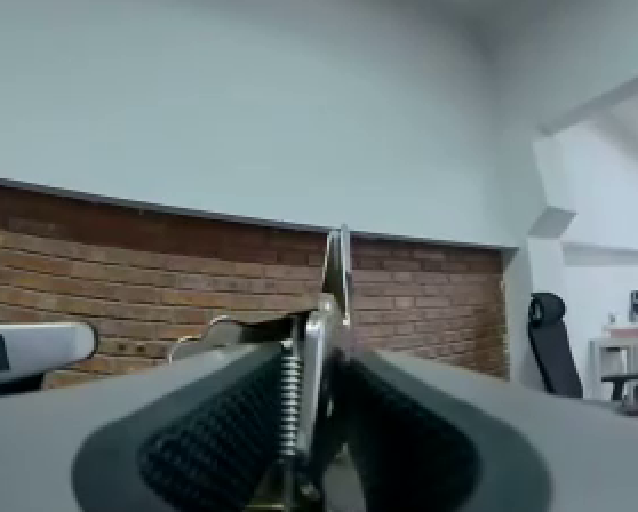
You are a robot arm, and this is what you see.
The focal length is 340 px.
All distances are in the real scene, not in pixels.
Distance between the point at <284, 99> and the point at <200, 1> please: About 0.58 m
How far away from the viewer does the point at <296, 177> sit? About 1.27 m
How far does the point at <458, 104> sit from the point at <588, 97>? About 0.76 m
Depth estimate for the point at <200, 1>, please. About 1.15 m
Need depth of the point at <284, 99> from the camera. About 1.29 m
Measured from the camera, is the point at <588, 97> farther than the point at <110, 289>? Yes
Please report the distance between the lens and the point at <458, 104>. About 1.81 m
